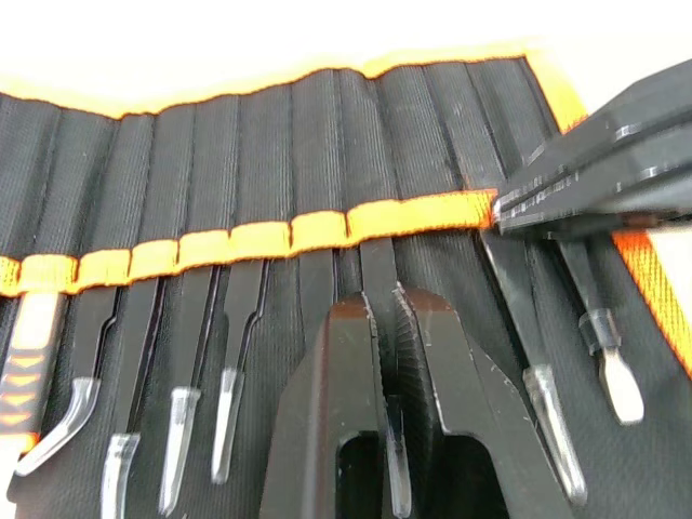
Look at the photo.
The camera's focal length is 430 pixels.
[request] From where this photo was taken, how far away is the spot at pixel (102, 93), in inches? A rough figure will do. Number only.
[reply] 7
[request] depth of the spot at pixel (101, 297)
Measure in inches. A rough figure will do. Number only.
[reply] 5
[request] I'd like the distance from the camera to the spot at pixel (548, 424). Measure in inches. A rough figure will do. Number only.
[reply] 4
